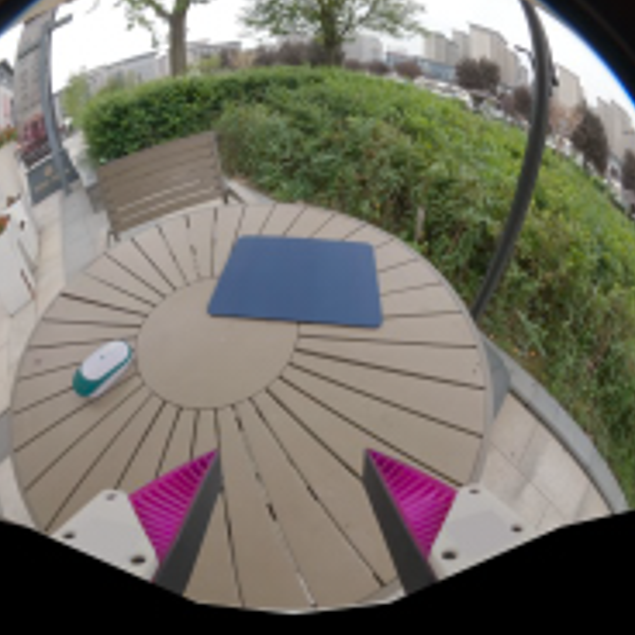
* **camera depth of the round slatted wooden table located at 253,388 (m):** 0.35
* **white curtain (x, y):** White curtain not visible
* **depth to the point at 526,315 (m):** 1.24
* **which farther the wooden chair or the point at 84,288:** wooden chair
